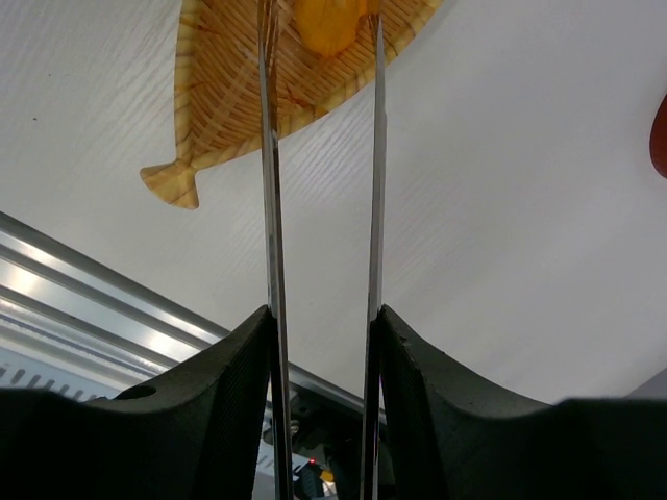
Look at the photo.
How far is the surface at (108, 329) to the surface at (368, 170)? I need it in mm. Around 226 millimeters, point to point.
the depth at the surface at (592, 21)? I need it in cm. 25.7 centimeters, roughly.
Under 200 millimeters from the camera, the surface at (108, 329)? No
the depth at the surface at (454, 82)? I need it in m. About 0.261 meters from the camera.
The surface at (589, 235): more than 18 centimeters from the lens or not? Yes
